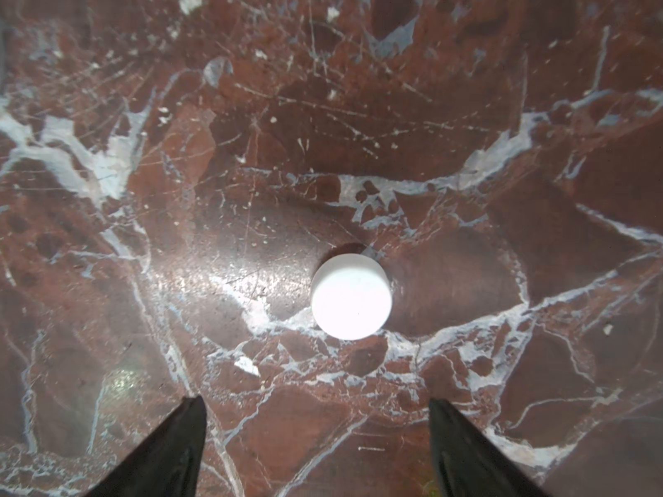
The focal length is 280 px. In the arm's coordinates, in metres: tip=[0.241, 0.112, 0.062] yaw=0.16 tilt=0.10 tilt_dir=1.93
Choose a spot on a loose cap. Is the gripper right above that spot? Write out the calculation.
Loose cap: at (351, 297)
Going straight down, the gripper lands at: (318, 322)
Error right in the picture: about 0.015 m
Error up in the picture: about 0.014 m
Picture right, in the arm's axes = (cos(yaw), sin(yaw)) = (cos(0.16), sin(0.16)) = (0.987, 0.159)
Picture up, in the arm's axes = (-sin(yaw), cos(yaw)) = (-0.159, 0.987)
Move = error right * picture right + error up * picture up = 0.015 * (0.987, 0.159) + 0.014 * (-0.159, 0.987) = (0.013, 0.016) m
New position = tip + move = (0.241, 0.112) + (0.013, 0.016) = (0.254, 0.128) m
Distance to move = sqrt(0.013^2 + 0.016^2) = 0.021 m
Lined up (within 0.02 m)? 0.021 >= 0.02, so no
